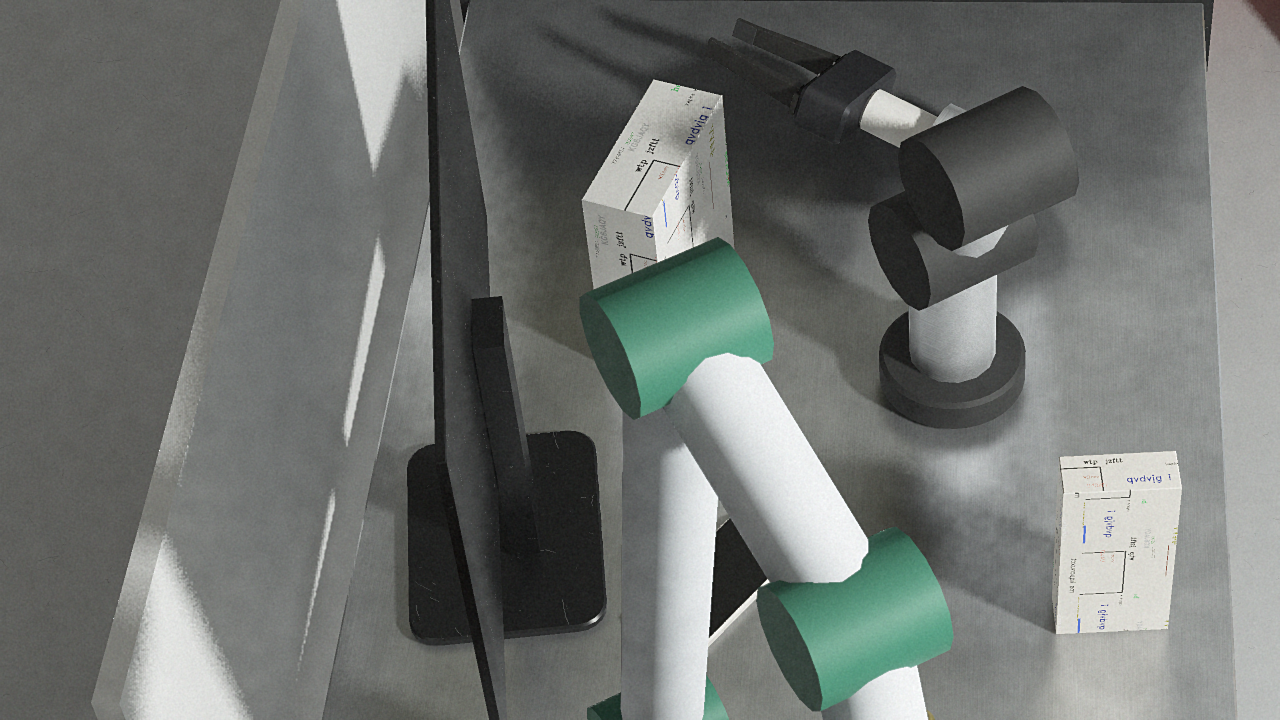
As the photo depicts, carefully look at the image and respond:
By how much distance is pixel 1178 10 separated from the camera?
2867 mm

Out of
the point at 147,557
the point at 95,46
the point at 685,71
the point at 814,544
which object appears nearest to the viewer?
the point at 814,544

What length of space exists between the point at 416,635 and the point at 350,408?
0.283m

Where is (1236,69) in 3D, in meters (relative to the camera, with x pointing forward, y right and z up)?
(3.693, 0.776, 0.378)

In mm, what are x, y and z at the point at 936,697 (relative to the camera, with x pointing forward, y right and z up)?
(2341, 245, -278)

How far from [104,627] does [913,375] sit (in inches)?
45.22

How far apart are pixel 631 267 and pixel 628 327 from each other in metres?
0.897

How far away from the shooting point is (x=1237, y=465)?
3.262 meters

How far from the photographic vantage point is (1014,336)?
2.549 meters

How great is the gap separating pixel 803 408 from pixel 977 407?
160 millimetres

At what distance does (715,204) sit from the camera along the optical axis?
2.582 m

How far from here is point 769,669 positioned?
2.373 metres

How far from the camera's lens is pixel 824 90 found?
2.651 metres

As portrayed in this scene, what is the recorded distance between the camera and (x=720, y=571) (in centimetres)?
243.4

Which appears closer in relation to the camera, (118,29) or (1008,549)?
(1008,549)

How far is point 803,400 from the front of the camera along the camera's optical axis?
2565 millimetres

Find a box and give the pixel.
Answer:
(1115,541)

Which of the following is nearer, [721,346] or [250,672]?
[721,346]
